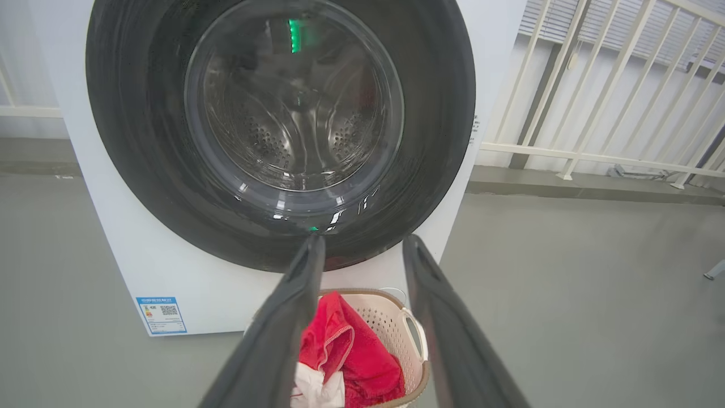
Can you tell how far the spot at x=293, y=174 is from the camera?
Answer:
46.8 cm.
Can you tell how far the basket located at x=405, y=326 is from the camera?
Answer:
54.6 cm.
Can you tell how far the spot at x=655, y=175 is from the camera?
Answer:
175.7 cm.
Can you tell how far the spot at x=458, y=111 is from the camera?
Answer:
40.3 cm.
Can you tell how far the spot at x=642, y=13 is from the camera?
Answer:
120.8 cm.
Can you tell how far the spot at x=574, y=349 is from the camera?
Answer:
73.8 cm.
